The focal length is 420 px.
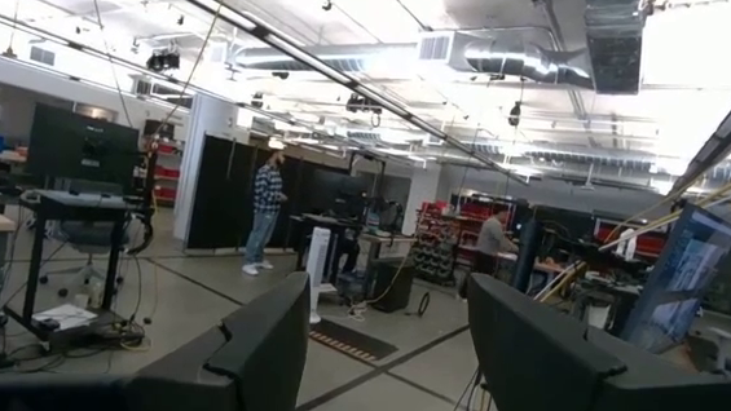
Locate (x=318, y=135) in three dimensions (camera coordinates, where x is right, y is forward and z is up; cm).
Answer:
(-54.1, 482.6, 80.8)

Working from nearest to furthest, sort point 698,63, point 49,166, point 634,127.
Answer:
1. point 49,166
2. point 698,63
3. point 634,127

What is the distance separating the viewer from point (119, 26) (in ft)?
13.865

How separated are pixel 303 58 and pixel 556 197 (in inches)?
115.97

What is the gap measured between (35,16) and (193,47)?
4.568 ft

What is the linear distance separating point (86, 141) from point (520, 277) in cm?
217.4

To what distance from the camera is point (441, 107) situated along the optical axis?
4470mm

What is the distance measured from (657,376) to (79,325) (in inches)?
109.52

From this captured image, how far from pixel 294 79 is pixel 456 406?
3.667 metres

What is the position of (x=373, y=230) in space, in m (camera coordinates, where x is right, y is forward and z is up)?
(0.063, 3.664, -0.221)

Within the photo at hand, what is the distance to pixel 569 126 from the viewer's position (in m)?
4.209

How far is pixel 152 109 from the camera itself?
4474 millimetres

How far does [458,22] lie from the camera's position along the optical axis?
3035 mm

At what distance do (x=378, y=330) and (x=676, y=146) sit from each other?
3.299 metres

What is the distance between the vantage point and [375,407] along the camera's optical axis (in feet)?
7.105

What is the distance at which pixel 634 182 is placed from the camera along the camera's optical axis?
419.2 centimetres

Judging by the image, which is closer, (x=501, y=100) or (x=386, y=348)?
(x=386, y=348)

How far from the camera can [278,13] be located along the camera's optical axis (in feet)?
11.187

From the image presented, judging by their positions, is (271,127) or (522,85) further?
(271,127)

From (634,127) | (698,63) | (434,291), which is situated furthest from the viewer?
(434,291)

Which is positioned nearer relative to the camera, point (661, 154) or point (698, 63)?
point (698, 63)

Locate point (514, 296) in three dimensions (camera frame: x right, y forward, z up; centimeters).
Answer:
(3.1, 8.8, -1.9)

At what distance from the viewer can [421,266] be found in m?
4.580
